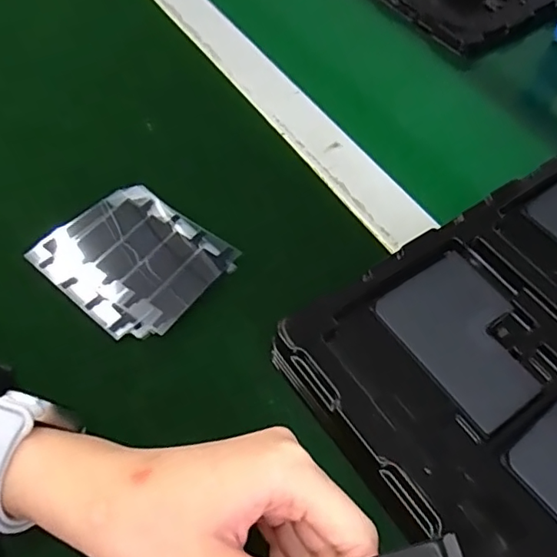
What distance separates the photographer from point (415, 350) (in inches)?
11.26

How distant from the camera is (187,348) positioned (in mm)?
318

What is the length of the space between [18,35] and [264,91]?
0.654 ft

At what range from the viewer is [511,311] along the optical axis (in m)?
0.301

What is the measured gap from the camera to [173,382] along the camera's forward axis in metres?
0.309

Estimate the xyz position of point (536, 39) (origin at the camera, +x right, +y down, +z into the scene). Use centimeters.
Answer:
(25.2, -23.0, 51.6)

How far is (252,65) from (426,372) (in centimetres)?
30.3

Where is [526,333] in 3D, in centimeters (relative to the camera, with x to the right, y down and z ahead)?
(13.9, 3.1, 29.4)

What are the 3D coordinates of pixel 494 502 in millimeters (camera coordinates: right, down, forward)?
(98, 101, 239)

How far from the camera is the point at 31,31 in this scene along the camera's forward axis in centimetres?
46.1

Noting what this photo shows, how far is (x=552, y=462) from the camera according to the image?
9.99 inches

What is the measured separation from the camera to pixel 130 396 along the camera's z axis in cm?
30.4

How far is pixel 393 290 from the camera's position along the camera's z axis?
307 millimetres

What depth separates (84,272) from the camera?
13.49 inches
